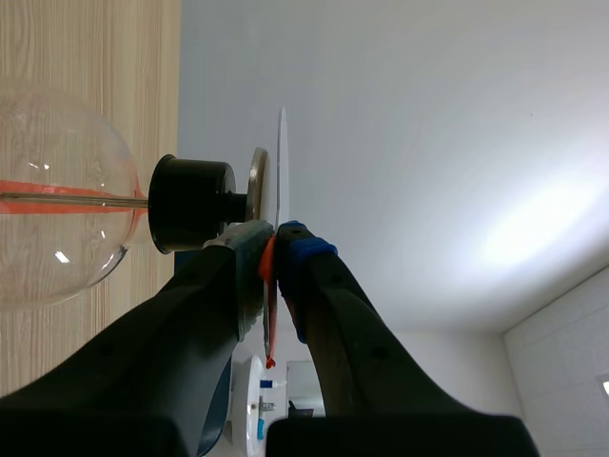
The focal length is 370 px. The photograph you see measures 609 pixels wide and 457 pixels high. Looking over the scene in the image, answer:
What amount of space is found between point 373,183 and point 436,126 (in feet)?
1.04

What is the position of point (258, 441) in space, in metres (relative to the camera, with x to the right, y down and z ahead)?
(-0.319, 1.323, 2.269)

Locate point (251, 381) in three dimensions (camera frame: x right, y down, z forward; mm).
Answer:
(-352, 931, 2225)

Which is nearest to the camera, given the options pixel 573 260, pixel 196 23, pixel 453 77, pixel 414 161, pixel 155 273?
pixel 155 273

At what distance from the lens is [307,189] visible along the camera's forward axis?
1426 millimetres

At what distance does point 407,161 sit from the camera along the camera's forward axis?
129.4 centimetres

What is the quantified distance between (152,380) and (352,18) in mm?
992

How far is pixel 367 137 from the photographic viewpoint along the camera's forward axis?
120.6 cm

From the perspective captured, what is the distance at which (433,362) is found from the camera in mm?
2603

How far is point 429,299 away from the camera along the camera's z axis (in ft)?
7.36

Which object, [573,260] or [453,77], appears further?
[573,260]

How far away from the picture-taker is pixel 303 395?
2637 millimetres

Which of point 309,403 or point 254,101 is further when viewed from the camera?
point 309,403

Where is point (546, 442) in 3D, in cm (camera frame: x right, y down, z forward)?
(142.6, 130.5, 221.7)

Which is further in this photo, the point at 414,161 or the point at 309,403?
the point at 309,403

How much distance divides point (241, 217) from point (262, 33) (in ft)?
2.99

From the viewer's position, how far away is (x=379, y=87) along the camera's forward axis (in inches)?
41.40

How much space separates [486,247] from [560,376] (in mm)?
1065

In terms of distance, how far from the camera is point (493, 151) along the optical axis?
125.3 centimetres

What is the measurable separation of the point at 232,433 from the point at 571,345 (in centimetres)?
198.8

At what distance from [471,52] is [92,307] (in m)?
1.03

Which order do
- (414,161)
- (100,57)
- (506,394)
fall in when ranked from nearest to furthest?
1. (100,57)
2. (414,161)
3. (506,394)

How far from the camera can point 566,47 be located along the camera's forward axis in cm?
95.3
